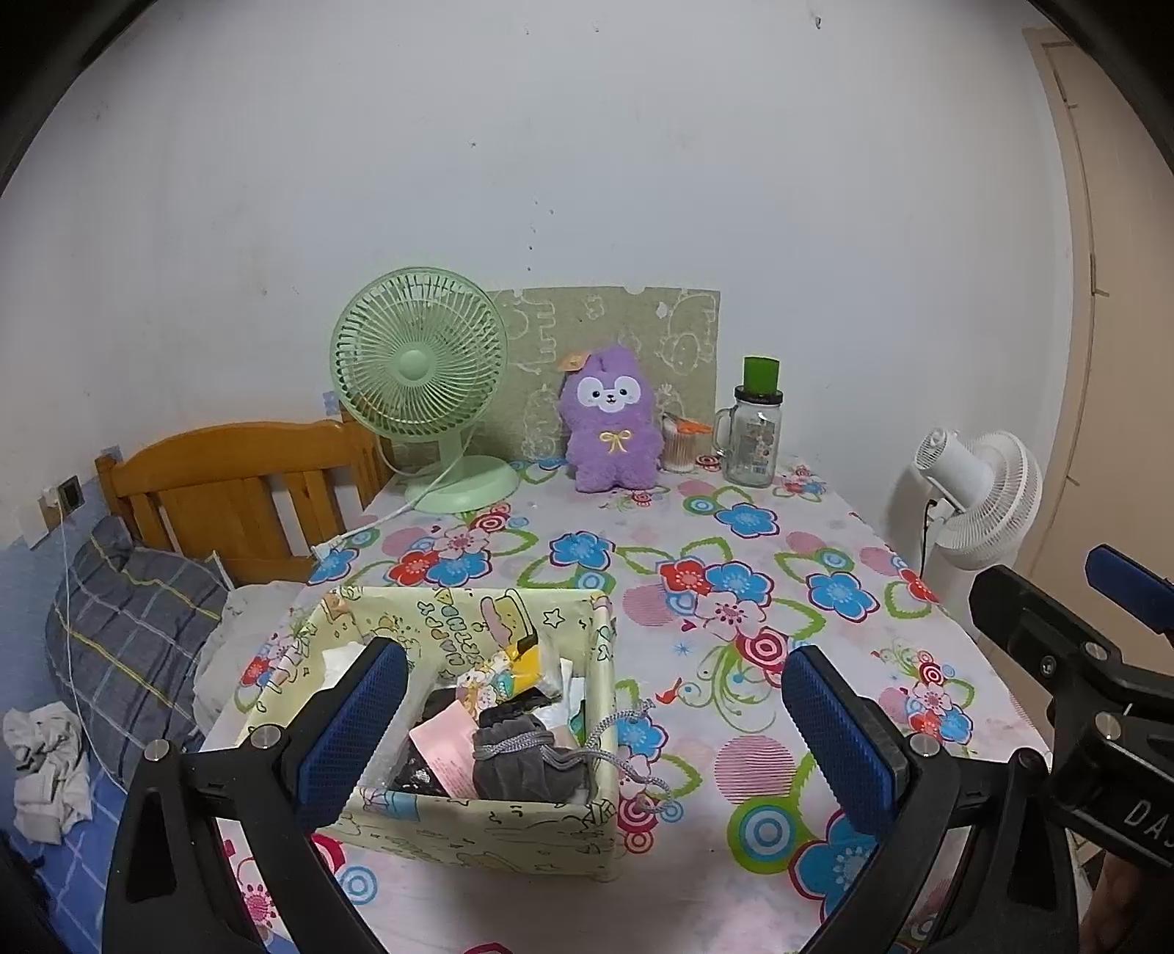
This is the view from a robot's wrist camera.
Query: In a depth visualization where nearer surfaces are drawn brighter, which would appear brighter, the grey drawstring pouch or the green lid?
Result: The grey drawstring pouch
Query: Which side of the image centre is crowded by the wooden headboard at (235, 478), right or left?
Result: Left
Query: If this picture were rotated 180 degrees, would the green desk fan end up to the right or left of the purple plush toy?
Result: Right
Query: Would the camera flash's light be weaker by the time it reached the purple plush toy than at the grey drawstring pouch?
Result: Yes
Query: From the camera's view, is the claim 'the green desk fan is not right of the green lid' mistaken?
Result: No
Query: To centre the wooden headboard at (235, 478) in the next shot, should the wrist yaw left or right?
Result: Left
